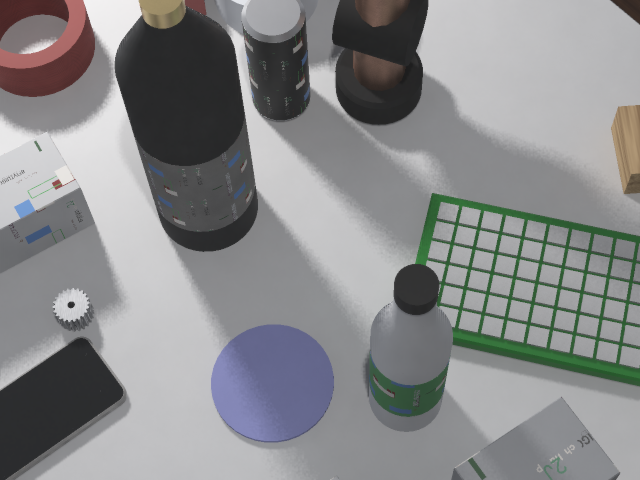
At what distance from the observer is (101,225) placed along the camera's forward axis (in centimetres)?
115.8

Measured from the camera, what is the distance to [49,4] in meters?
1.238

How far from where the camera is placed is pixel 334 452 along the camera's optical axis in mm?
1065

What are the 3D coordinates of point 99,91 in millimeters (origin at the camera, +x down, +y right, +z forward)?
(-137, -203, 1217)

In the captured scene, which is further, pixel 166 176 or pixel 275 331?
pixel 275 331

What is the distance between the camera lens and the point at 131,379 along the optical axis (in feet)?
3.598

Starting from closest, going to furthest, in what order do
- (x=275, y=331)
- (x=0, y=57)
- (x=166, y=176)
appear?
(x=166, y=176) → (x=275, y=331) → (x=0, y=57)

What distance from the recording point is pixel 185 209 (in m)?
1.073

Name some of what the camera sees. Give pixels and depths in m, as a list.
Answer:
- gear (73, 309): 1.101 m
- coaster (272, 383): 1.088 m

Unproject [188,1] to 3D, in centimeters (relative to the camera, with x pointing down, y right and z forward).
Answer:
(-22.1, -12.2, 122.6)

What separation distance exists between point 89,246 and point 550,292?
0.397m

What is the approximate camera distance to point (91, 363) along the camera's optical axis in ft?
3.592

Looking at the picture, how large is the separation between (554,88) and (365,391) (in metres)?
0.338

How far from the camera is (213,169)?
3.345ft

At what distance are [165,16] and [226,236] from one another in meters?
0.289

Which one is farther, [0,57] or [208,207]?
[0,57]

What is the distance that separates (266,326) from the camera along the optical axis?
1.109 meters

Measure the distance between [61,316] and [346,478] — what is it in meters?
0.271
